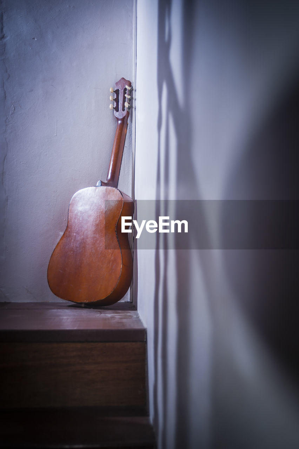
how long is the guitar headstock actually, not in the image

It's about 0.19 metres long.

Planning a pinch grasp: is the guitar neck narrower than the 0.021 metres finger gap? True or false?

False

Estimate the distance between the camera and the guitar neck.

About 1.69 metres.

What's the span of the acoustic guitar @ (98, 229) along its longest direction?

Probably 0.93 metres.

